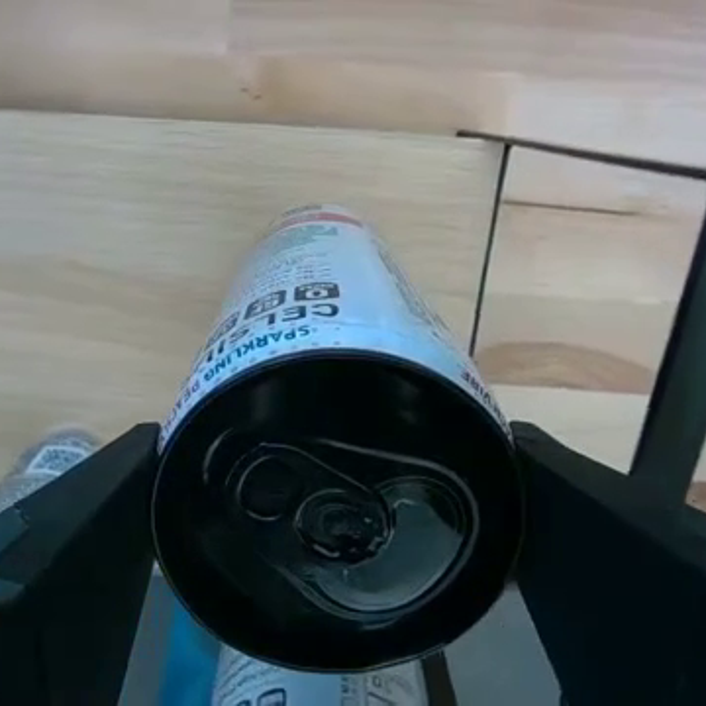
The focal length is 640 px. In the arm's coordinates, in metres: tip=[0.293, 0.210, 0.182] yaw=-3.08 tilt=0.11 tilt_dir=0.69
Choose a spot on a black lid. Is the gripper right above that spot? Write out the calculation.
Black lid: pixel (332, 514)
Where the gripper would land: (337, 461)
Offset right in the image ≈ -0.001 m
Offset up in the image ≈ 0.004 m
Image right, in the arm's axes = (cos(yaw), sin(yaw)) = (cos(-3.08), sin(-3.08)) = (-0.998, -0.062)
Image up, in the arm's axes = (-sin(yaw), cos(yaw)) = (0.062, -0.998)
Move = offset right × image right + offset up × image up = -0.001 × (-0.998, -0.062) + 0.004 × (0.062, -0.998) = (0.001, -0.004) m
New position = tip + move = (0.293, 0.210) + (0.001, -0.004) = (0.294, 0.206) m
Distance to move = √(0.001² + (-0.004)²) = 0.004 m
Lined up (within 0.02 m)? 0.004 < 0.02, so yes
